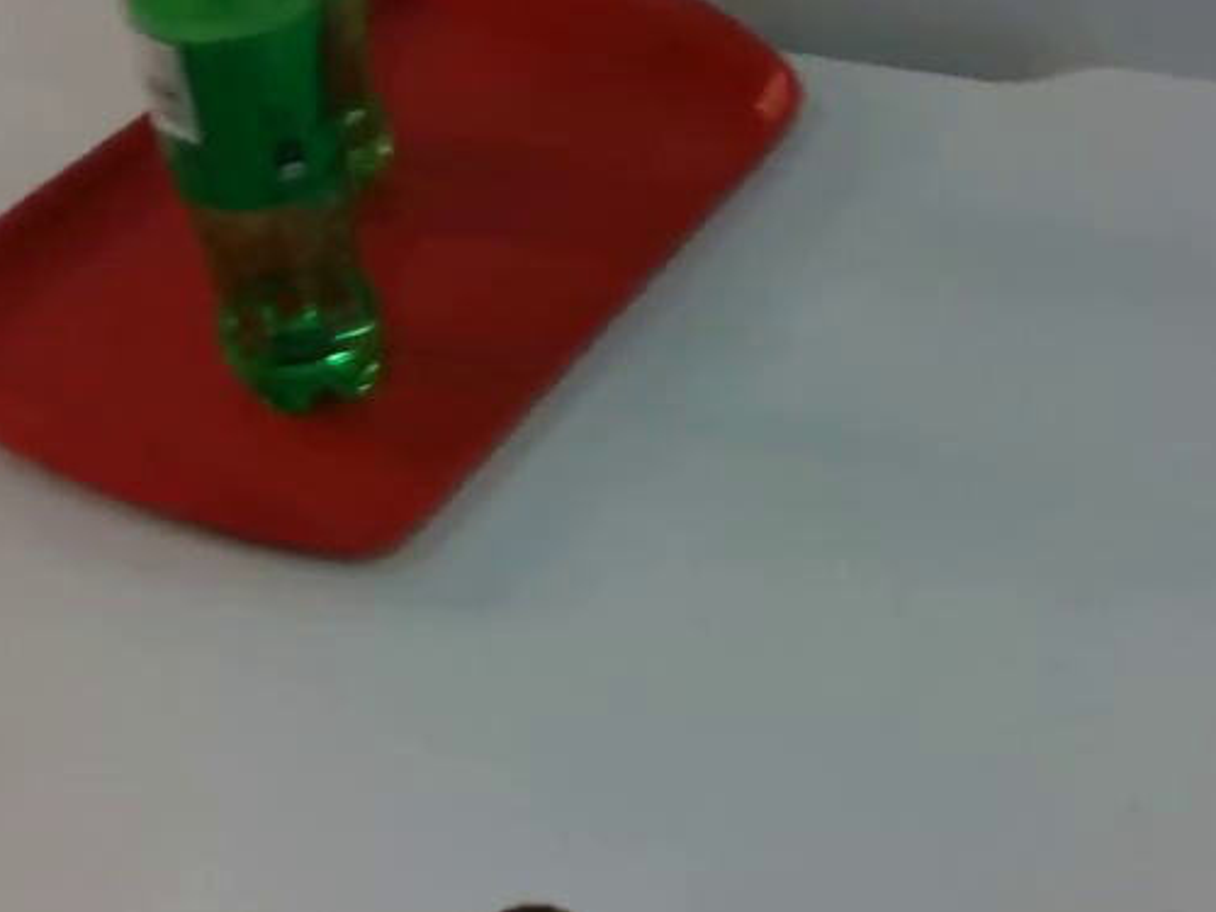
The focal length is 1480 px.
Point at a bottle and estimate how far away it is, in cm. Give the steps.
Location: (244, 115)
Opposite edges: (186, 200), (344, 161)
Size in the image = √((344 − 186)² + (200 − 161)²) = 163 px
Real size ≈ 5.4 cm
Depth = focal length × real size / size in the image = 1480 × 5.4 / 163 = 49.0 cm
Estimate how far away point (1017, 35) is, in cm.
72.1
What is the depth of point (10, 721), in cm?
48.4
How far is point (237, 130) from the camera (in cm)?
47.4
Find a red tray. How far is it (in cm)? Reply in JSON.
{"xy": [580, 115], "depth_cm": 69.6}
